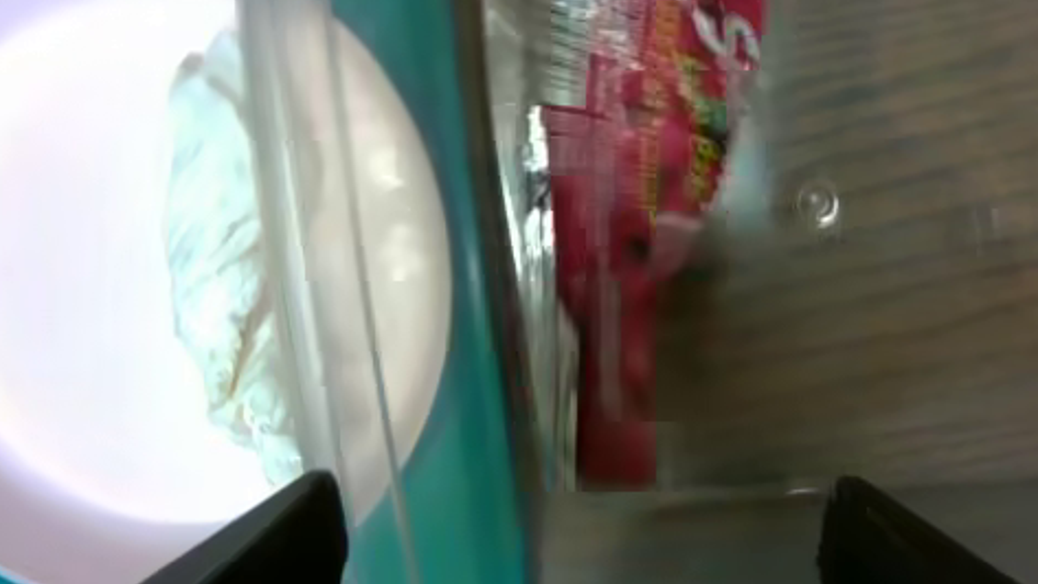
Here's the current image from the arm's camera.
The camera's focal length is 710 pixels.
If objects are stored in an array ordered by image column, with index 0 at the left, which gets index 0: the red wrapper or the white tissue? the white tissue
Pulling a string tight with the white tissue as the anchor and the red wrapper as the far end, which way does it stretch in the image, left or right? right
